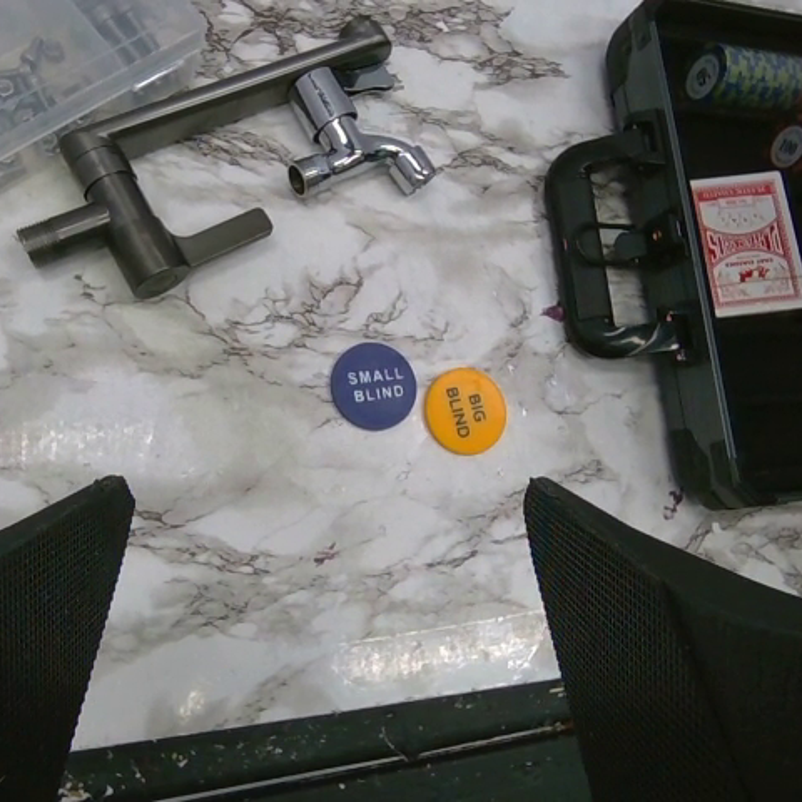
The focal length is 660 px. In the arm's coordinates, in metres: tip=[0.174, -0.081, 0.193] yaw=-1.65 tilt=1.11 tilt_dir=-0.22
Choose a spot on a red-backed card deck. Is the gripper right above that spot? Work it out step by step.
Red-backed card deck: pixel (742, 209)
Spot straight below the gripper: (238, 525)
Error right in the image ≈ 0.302 m
Error up in the image ≈ 0.197 m
Image right, in the arm's axes = (cos(yaw), sin(yaw)) = (cos(-1.65), sin(-1.65)) = (-0.079, -0.997)
Image up, in the arm's axes = (-sin(yaw), cos(yaw)) = (0.997, -0.079)
Move = error right × image right + error up × image up = 0.302 × (-0.079, -0.997) + 0.197 × (0.997, -0.079) = (0.173, -0.317) m
New position = tip + move = (0.174, -0.081) + (0.173, -0.317) = (0.347, -0.398) m
Length of the move = √(0.173² + (-0.317)²) = 0.361 m
Lined up (within 0.02 m)? 0.361 ≥ 0.02, so no
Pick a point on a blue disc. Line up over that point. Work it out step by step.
Blue disc: pixel (375, 385)
Spot straight below the gripper: (238, 525)
Error right in the image ≈ 0.069 m
Error up in the image ≈ 0.075 m
Image right, in the arm's axes = (cos(yaw), sin(yaw)) = (cos(-1.65), sin(-1.65)) = (-0.079, -0.997)
Image up, in the arm's axes = (-sin(yaw), cos(yaw)) = (0.997, -0.079)
Move = error right × image right + error up × image up = 0.069 × (-0.079, -0.997) + 0.075 × (0.997, -0.079) = (0.069, -0.075) m
New position = tip + move = (0.174, -0.081) + (0.069, -0.075) = (0.243, -0.156) m
Length of the move = √(0.069² + (-0.075)²) = 0.102 m
Lined up before the move (within 0.02 m)? 0.102 ≥ 0.02, so no
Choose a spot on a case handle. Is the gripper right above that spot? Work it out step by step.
Case handle: pixel (593, 333)
Spot straight below the gripper: (238, 525)
Error right in the image ≈ 0.197 m
Error up in the image ≈ 0.111 m
Image right, in the arm's axes = (cos(yaw), sin(yaw)) = (cos(-1.65), sin(-1.65)) = (-0.079, -0.997)
Image up, in the arm's axes = (-sin(yaw), cos(yaw)) = (0.997, -0.079)
Move = error right × image right + error up × image up = 0.197 × (-0.079, -0.997) + 0.111 × (0.997, -0.079) = (0.095, -0.205) m
New position = tip + move = (0.174, -0.081) + (0.095, -0.205) = (0.269, -0.286) m
Length of the move = √(0.095² + (-0.205)²) = 0.226 m
Lined up (within 0.02 m)? 0.226 ≥ 0.02, so no
